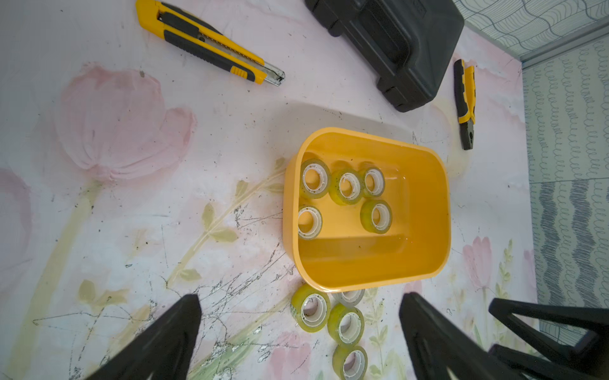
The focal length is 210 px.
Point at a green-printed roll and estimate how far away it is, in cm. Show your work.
Location: (377, 226)
Endpoints: (360, 217), (392, 217)
Size in pixels = 392 - 360 = 32 px
Actual size: about 4.9 cm
Distance from the camera = focal length * actual size / size in pixels = 210 * 4.9 / 32 = 32.2 cm
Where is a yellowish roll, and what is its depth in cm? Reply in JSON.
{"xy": [347, 195], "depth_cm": 30.1}
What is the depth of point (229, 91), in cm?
25.1
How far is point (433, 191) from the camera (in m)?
0.320
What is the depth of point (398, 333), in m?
0.327
